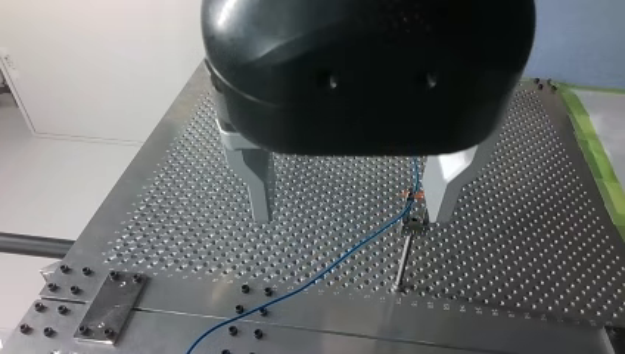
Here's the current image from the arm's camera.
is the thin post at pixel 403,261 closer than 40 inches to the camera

yes

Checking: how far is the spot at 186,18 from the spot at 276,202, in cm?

approximately 109.4 centimeters

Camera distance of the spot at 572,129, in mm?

approximately 886 millimeters

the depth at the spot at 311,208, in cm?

approximately 69.7 centimeters

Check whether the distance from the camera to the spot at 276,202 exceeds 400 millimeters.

yes

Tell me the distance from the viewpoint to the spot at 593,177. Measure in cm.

approximately 77.2 centimeters

